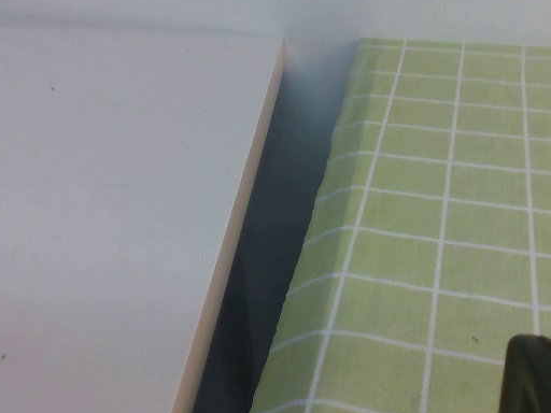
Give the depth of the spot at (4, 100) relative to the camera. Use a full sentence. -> The distance from the camera to the spot at (4, 100) is 53.8 cm.
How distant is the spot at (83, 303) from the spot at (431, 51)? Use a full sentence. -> distance from the spot at (431, 51) to the spot at (83, 303) is roughly 35.7 cm
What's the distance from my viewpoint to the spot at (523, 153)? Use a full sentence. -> In camera coordinates, the spot at (523, 153) has a depth of 42.4 cm.
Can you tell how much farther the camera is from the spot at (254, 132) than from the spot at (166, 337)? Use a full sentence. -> The depth of the spot at (254, 132) minus the depth of the spot at (166, 337) comes out to 15.5 cm.
